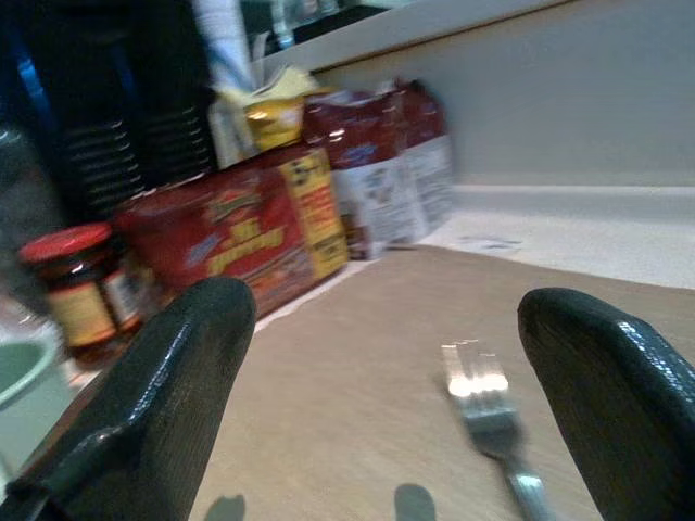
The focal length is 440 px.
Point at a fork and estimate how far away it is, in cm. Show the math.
Location: (489, 418)
Endpoints: (471, 442), (520, 425)
Size in the image = sqrt((520 - 471)^2 + (442 - 425)^2) = 52 px
Physical size ≈ 2.7 cm
Distance = focal length * physical size / size in the image = 440 * 2.7 / 52 = 22.8 cm
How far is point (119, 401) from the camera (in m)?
0.058
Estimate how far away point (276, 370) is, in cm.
30.6
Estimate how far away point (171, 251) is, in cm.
32.8
